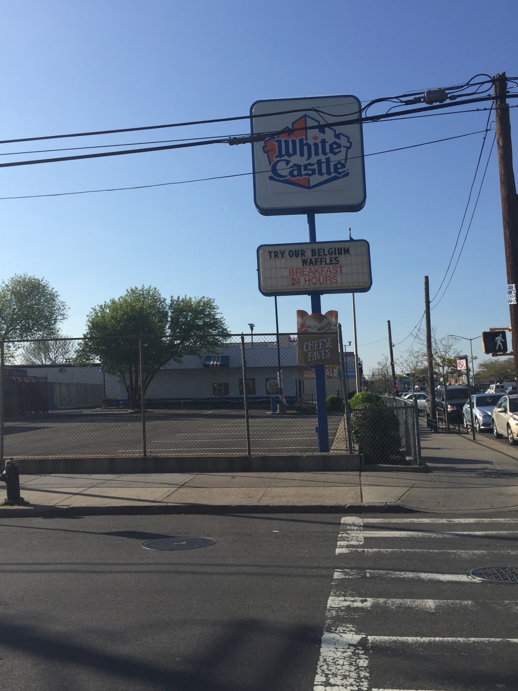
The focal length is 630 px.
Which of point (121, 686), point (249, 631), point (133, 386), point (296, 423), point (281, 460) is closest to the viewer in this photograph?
point (121, 686)

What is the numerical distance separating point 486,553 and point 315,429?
8.96m

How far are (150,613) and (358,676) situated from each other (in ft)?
6.46

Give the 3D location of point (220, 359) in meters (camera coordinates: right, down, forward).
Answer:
(-2.94, 1.10, 47.66)

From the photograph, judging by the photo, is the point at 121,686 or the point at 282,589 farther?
the point at 282,589

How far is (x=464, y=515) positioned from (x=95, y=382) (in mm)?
44413

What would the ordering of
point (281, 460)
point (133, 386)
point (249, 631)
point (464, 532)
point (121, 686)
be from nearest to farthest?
point (121, 686) < point (249, 631) < point (464, 532) < point (281, 460) < point (133, 386)

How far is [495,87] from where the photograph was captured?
12.0 metres

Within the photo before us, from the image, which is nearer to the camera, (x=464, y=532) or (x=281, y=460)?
(x=464, y=532)

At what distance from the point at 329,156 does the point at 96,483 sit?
9025 mm

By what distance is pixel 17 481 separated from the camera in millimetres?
10109

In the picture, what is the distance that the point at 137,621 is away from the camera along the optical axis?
500 cm

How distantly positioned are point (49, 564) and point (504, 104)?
444 inches

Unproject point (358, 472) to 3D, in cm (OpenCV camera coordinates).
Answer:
(194, 248, 1223)

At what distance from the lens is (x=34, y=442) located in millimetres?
18078

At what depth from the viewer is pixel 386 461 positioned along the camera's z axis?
513 inches

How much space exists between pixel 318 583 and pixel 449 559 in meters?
1.63

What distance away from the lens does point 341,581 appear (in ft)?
19.5

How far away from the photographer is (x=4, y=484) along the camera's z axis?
12.2m

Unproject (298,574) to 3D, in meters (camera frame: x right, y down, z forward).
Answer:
(0.39, 2.28, 6.25)

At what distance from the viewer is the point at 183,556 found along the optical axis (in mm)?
7035

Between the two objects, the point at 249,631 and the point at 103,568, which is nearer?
the point at 249,631

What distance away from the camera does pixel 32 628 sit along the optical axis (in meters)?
4.91
